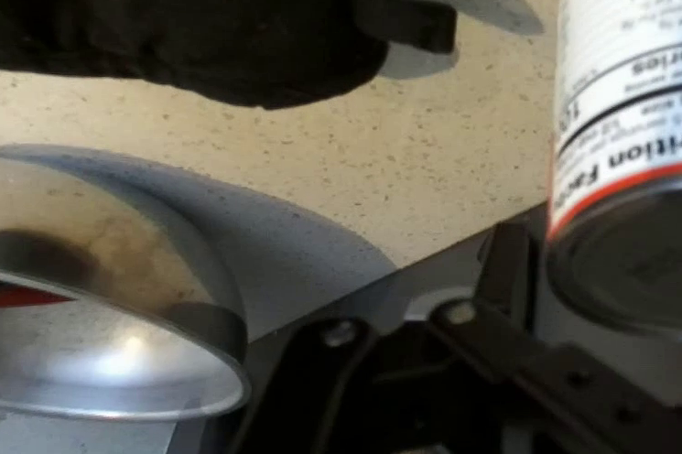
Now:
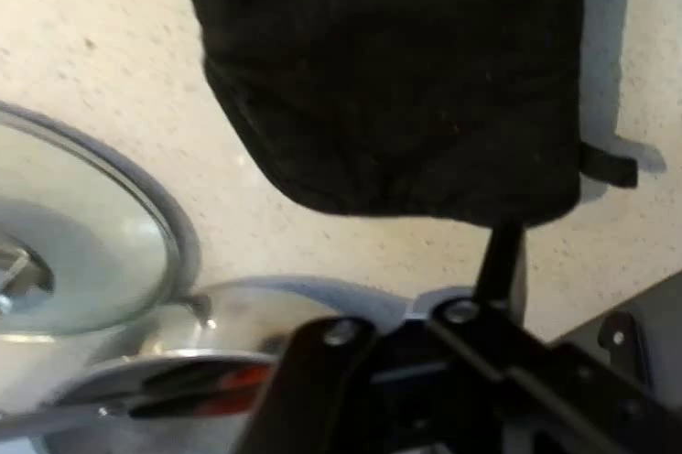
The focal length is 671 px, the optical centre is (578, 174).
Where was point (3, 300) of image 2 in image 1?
out of view
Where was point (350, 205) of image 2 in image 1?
[0, 55]
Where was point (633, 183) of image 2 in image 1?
[445, 46]
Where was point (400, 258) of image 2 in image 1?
[199, 135]
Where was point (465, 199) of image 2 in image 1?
[165, 53]
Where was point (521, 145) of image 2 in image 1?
out of view
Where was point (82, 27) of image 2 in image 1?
out of view
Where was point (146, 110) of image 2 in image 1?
out of view
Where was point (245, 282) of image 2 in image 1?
[11, 151]
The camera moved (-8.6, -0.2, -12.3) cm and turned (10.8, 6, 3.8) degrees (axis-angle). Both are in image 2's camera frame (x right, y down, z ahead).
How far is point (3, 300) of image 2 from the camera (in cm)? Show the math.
In image 1: out of view, so can't triangulate
Estimated depth ≈ 30.5 cm
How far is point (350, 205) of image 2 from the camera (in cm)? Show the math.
In image 1: (0, 55)
Lens distortion: small
With the camera's turn undone = (0, 55) rotated by (-10.8, -6, -3.8) degrees = (-131, 221)
Disparity in x = -131 - 350 = -481 px
Pixels from centre = -131 - 578 = -709 px
Depth = (focal length · move right - pixels from centre · move ahead) / disparity = (671 · (-8.6) - (-709) · (-12.3)) / (-481) = (-5770.6 - 8720.7) / (-481) = -14491.3 / (-481) = 30.1 cm
